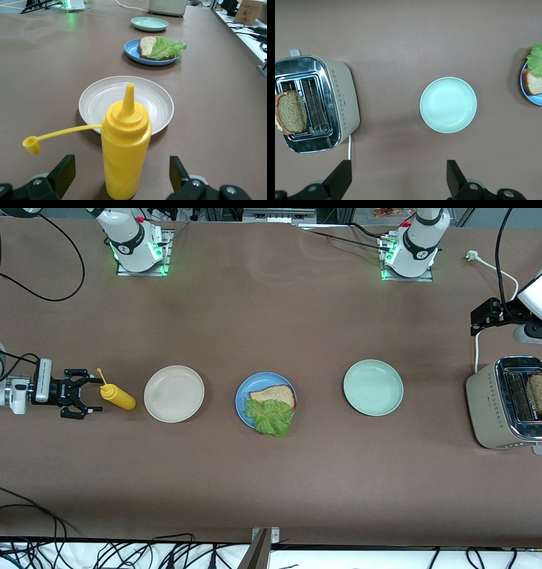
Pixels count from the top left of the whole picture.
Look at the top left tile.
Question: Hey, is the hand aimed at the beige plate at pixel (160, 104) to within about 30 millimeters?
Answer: nope

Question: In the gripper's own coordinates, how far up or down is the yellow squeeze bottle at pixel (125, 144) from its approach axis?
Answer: up 29 millimeters

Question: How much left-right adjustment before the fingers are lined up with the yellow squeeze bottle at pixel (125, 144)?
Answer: right 3 millimeters

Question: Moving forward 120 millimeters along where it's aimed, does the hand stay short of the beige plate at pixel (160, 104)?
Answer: yep

